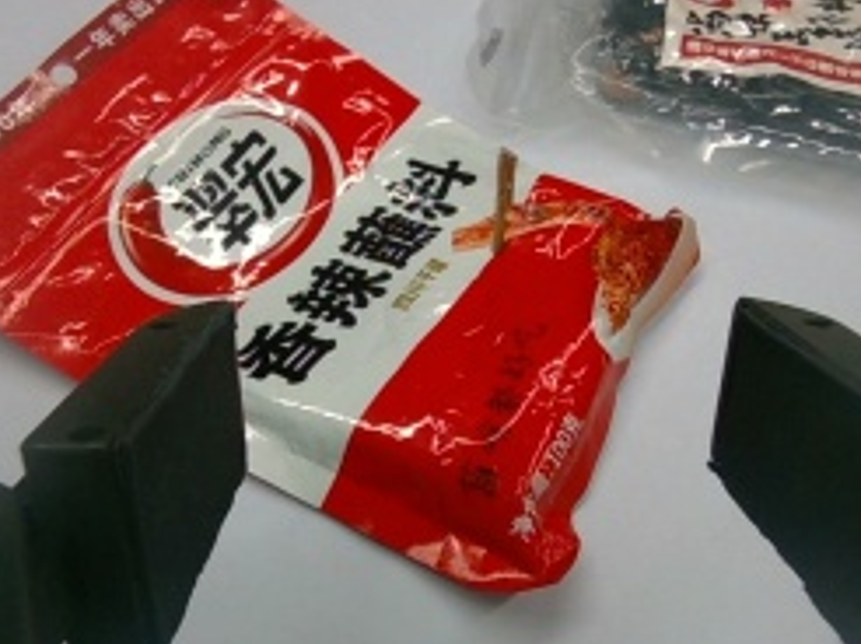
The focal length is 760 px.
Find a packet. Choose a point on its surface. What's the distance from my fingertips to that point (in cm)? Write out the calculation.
Where the fingertips would meet: pixel (467, 352), depth ≈ 10.8 cm
Packet: pixel (204, 166), depth ≈ 24.9 cm
Ahead = object depth − fingertip depth = 24.9 − 10.8 = 14.1 cm
Right of the fingertips ≈ -8.0 cm
Down from the fingertips ≈ -6.7 cm
Straight-line distance = √(ahead² + right² + down²) = √(14.1² + (-8.0)² + (-6.7)²) = 17.5 cm
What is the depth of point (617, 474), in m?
0.208
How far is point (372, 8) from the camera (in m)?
0.338
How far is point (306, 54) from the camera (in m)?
0.272
